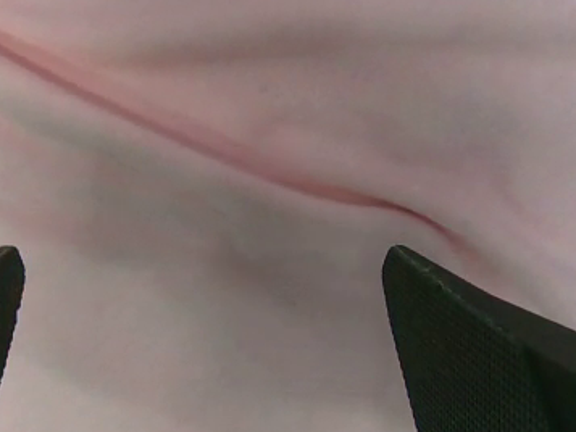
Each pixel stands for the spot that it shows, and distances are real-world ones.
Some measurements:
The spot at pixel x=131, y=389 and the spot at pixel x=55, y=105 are 9.3 centimeters apart.
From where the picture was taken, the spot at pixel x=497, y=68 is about 16.5 centimeters away.
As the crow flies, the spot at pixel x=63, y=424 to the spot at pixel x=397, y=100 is 15.1 centimeters.
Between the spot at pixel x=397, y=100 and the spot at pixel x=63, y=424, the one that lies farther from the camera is the spot at pixel x=63, y=424.
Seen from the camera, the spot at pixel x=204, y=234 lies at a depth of 18.5 centimeters.
